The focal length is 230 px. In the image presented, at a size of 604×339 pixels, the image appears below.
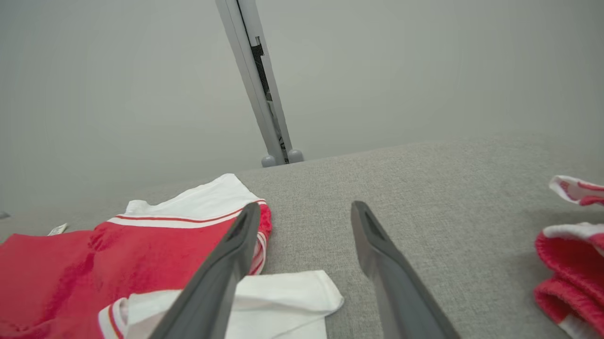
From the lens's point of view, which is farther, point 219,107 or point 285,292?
point 219,107

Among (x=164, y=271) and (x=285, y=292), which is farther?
(x=164, y=271)

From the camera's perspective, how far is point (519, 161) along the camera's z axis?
0.795ft

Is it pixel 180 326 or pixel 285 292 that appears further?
pixel 285 292

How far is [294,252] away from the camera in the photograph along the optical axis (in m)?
0.191

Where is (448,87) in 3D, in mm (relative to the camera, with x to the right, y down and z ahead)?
(327, -221, 510)

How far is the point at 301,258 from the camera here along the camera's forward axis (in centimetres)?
18.5

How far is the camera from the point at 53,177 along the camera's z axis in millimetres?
653

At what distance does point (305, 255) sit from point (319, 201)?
0.228 feet

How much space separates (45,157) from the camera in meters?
0.615

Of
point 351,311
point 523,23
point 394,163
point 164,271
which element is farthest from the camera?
point 523,23

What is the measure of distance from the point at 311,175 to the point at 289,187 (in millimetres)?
35

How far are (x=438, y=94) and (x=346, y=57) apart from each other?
22.7 centimetres

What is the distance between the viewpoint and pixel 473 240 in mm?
171

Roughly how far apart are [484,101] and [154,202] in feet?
2.273

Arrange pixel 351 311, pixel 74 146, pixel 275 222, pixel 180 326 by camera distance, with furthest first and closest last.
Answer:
pixel 74 146 > pixel 275 222 > pixel 351 311 > pixel 180 326

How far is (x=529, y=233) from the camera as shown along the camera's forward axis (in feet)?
0.550

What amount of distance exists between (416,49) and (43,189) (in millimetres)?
1082

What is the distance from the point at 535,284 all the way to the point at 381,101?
0.473m

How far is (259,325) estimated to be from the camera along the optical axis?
143mm

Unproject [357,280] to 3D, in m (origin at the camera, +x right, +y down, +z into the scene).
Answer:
(0.039, 0.065, 0.162)

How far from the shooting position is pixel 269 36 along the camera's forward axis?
0.465 m

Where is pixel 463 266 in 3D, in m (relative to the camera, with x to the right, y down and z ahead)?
(0.111, 0.055, 0.157)
